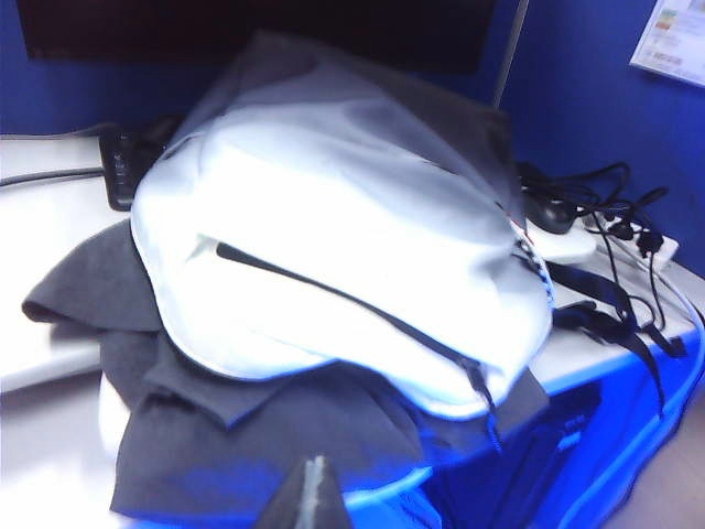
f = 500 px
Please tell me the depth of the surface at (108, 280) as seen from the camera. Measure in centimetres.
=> 38.4 cm.
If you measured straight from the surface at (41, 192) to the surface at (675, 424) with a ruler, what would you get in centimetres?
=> 91.5 cm.
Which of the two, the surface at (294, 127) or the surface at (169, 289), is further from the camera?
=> The surface at (294, 127).
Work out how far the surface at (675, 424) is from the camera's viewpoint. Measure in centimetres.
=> 75.4 cm.
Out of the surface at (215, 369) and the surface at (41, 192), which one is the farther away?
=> The surface at (41, 192).
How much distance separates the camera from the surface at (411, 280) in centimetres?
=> 34.8 cm.
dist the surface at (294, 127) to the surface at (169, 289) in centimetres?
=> 19.6 cm.
